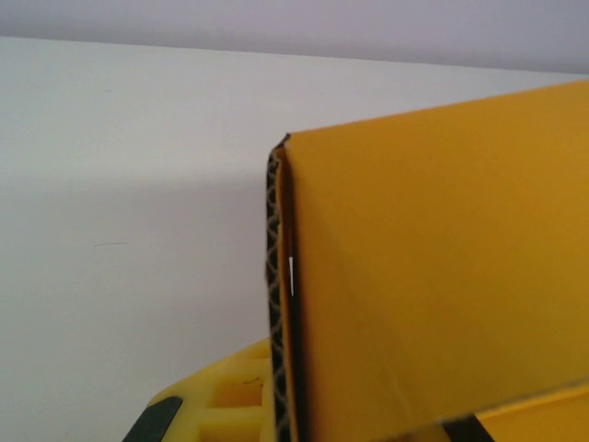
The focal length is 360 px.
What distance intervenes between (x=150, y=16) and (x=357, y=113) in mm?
259

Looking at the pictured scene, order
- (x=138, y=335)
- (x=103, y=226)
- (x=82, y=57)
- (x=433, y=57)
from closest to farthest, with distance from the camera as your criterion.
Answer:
(x=138, y=335)
(x=103, y=226)
(x=82, y=57)
(x=433, y=57)

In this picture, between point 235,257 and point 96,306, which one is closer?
point 96,306

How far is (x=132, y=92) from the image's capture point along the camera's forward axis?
0.325m

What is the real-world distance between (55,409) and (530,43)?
2.228 feet

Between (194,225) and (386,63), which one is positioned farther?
(386,63)

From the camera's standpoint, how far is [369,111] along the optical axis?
1.285ft

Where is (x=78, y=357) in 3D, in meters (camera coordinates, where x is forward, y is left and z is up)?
(0.182, 0.108, -0.070)

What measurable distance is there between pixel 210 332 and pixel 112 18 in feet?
1.235

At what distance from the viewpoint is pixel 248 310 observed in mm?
218

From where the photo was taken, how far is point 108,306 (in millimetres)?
202

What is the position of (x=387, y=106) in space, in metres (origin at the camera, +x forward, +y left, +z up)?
(0.409, -0.110, 0.130)

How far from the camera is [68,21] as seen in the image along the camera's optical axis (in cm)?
38.7

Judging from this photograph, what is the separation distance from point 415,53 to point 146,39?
36.2 centimetres

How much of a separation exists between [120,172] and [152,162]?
0.081 feet

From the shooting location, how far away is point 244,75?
1.260ft

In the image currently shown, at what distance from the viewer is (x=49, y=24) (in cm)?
38.3

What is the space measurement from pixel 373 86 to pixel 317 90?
80 millimetres

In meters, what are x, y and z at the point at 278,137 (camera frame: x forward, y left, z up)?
(0.328, 0.012, 0.076)

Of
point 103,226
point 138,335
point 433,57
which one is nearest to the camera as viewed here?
point 138,335

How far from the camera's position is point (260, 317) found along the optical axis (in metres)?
0.217

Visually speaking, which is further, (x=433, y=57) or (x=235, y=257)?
(x=433, y=57)

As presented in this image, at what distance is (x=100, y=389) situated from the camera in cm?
17.6
